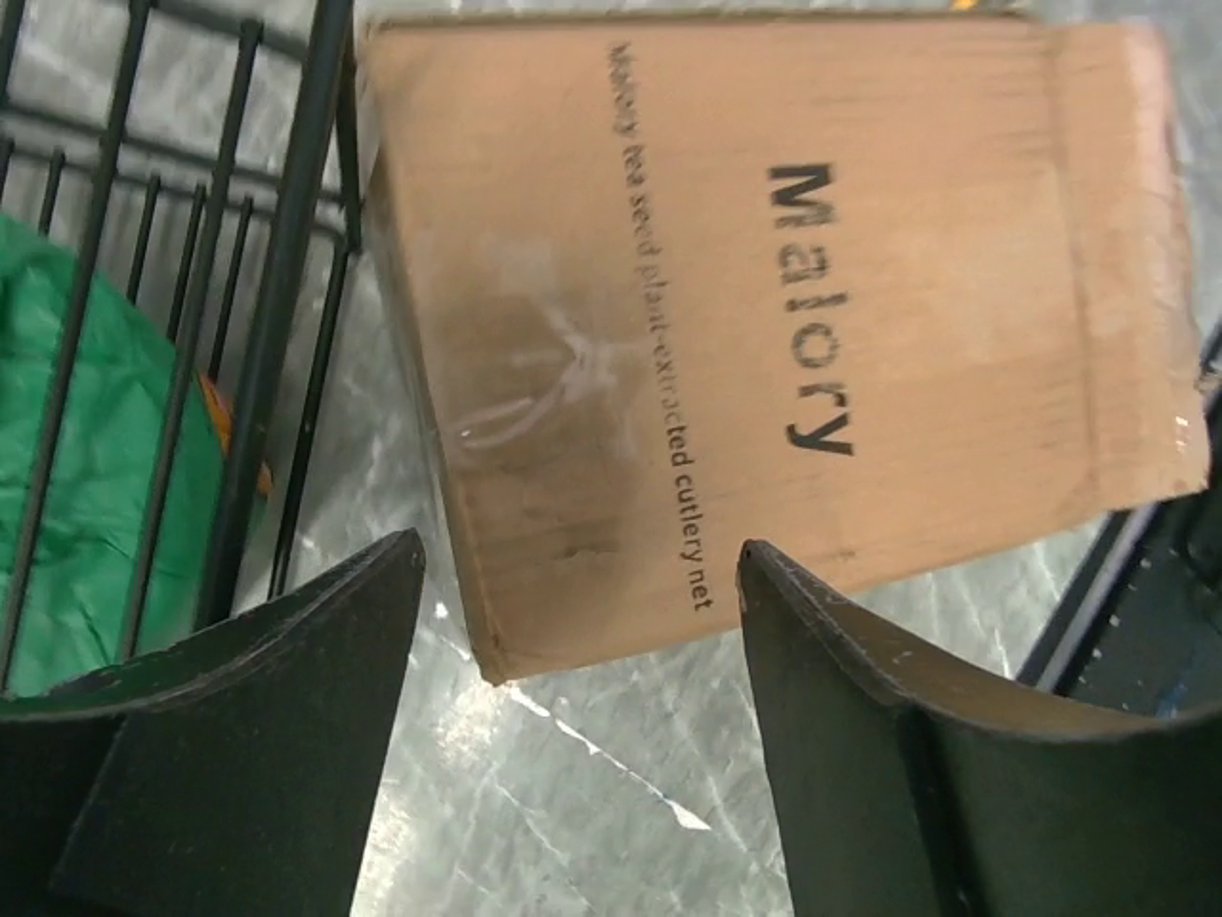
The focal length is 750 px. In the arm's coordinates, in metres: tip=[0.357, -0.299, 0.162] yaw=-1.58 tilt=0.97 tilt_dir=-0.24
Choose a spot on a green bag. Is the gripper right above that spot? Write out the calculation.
Green bag: pixel (125, 358)
Going straight down, the gripper lands at: (532, 541)
Offset right in the image: about -0.085 m
Offset up in the image: about 0.036 m
Image right, in the arm's axes = (cos(yaw), sin(yaw)) = (cos(-1.58), sin(-1.58)) = (-0.009, -1.000)
Image up, in the arm's axes = (-sin(yaw), cos(yaw)) = (1.000, -0.009)
Move = offset right * image right + offset up * image up = -0.085 * (-0.009, -1.000) + 0.036 * (1.000, -0.009) = (0.037, 0.085) m
New position = tip + move = (0.357, -0.299) + (0.037, 0.085) = (0.394, -0.214) m
Distance to move = sqrt(0.037^2 + 0.085^2) = 0.093 m
Lined up (within 0.02 m)? 0.093 >= 0.02, so no
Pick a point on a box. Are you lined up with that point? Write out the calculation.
Box: pixel (825, 287)
Going straight down, the gripper lands at: (532, 541)
Offset right in the image: about 0.084 m
Offset up in the image: about 0.074 m
Image right, in the arm's axes = (cos(yaw), sin(yaw)) = (cos(-1.58), sin(-1.58)) = (-0.009, -1.000)
Image up, in the arm's axes = (-sin(yaw), cos(yaw)) = (1.000, -0.009)
Move = offset right * image right + offset up * image up = 0.084 * (-0.009, -1.000) + 0.074 * (1.000, -0.009) = (0.073, -0.085) m
New position = tip + move = (0.357, -0.299) + (0.073, -0.085) = (0.430, -0.384) m
Distance to move = sqrt(0.073^2 + (-0.085)^2) = 0.112 m
Lined up (within 0.02 m)? 0.112 >= 0.02, so no
